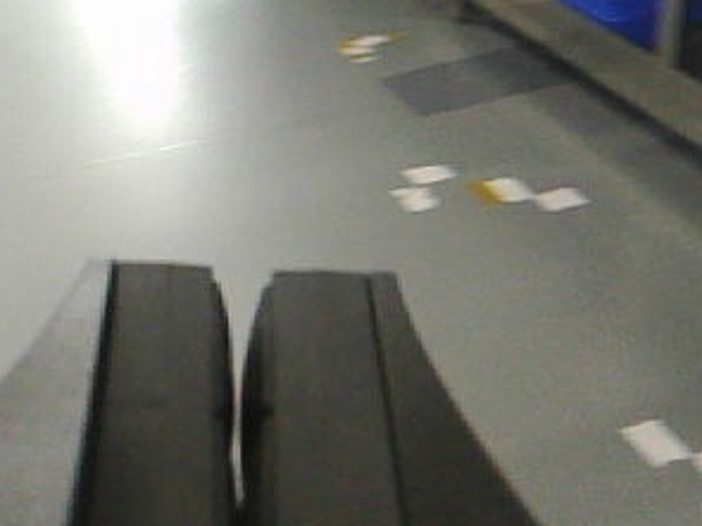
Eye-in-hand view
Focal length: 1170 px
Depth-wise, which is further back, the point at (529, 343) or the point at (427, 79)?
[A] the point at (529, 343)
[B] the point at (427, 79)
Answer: B
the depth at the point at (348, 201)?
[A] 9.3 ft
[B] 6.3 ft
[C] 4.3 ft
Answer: B
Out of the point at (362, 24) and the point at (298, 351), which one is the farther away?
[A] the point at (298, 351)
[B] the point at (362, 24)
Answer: B
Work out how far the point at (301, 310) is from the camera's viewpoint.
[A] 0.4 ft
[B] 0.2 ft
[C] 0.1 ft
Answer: A
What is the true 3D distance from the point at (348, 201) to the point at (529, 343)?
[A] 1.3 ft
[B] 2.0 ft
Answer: A
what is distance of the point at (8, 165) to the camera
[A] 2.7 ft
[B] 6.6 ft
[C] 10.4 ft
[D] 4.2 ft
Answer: B
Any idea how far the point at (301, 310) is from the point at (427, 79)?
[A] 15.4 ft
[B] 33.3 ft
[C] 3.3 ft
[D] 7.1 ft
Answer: D
